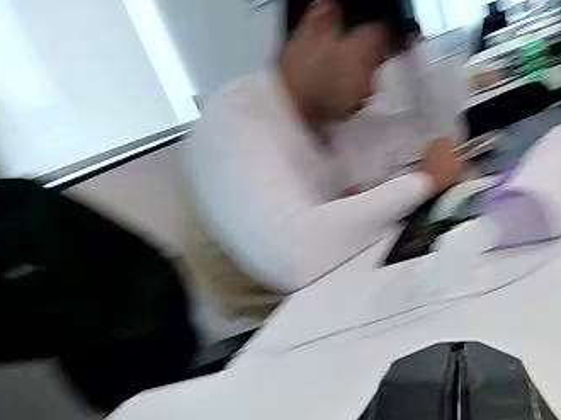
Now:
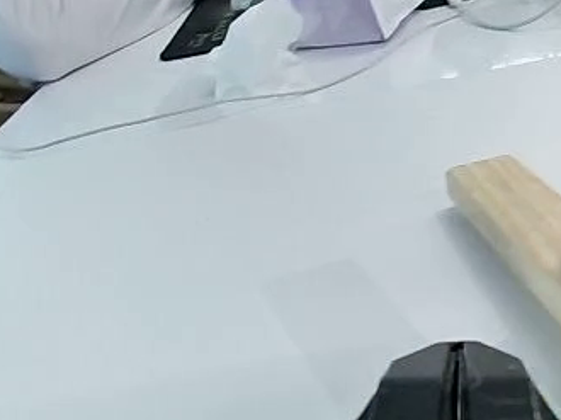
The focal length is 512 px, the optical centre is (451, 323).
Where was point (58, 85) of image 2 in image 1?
[304, 292]
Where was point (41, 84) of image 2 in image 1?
[291, 292]
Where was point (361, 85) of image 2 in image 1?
[542, 282]
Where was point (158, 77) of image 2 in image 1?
[379, 280]
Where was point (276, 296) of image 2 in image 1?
out of view
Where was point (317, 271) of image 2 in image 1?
out of view
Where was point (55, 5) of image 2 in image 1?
[312, 233]
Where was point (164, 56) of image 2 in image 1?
[386, 260]
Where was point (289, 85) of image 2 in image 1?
[480, 284]
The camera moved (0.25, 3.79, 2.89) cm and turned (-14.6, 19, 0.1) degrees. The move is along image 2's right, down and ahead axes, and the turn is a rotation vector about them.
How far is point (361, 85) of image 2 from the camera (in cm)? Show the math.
In image 1: (542, 282)
Lens distortion: small
Corrected for the turn = (542, 282) rotated by (14.6, -19, -0.1) degrees = (370, 144)
Shift in y = 144 - 85 = 59 px
Pixels from centre = 144 - 323 = -179 px
Depth = (focal length × move down - pixels from centre × move ahead) / shift = (512 × 3.79 - (-179) × 2.89) / 59 = (1940.48 - (-517.31)) / 59 = 2457.79 / 59 = 41.7 cm
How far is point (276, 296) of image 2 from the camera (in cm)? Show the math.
In image 1: out of view, so can't triangulate
Estimated depth ≈ 25.7 cm
